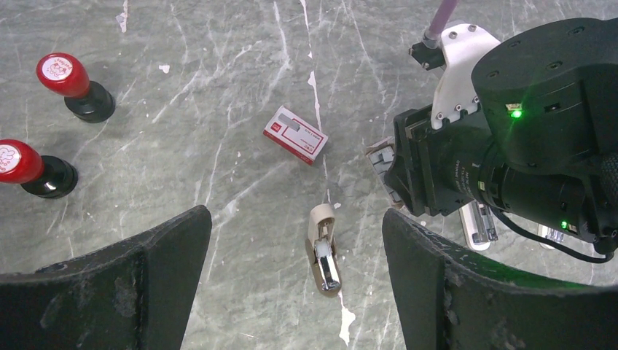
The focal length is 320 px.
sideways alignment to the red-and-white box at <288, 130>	left by 1.8 centimeters
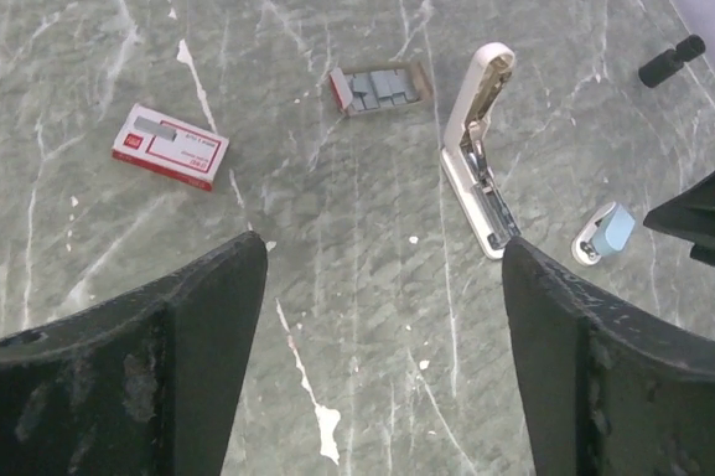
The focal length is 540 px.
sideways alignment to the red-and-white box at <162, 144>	left by 16.0 centimeters
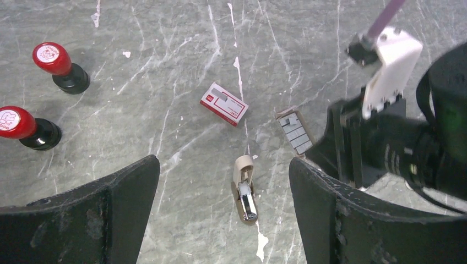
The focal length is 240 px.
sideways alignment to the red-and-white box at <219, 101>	left by 1.7 centimeters
